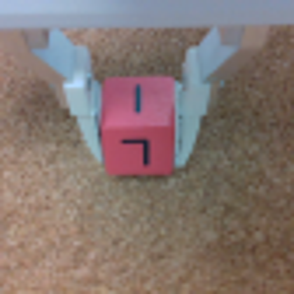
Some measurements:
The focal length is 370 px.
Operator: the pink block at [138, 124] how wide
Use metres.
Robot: 0.033 m
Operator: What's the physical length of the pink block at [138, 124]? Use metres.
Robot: 0.050 m
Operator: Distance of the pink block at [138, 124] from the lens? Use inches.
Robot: 6.8 in
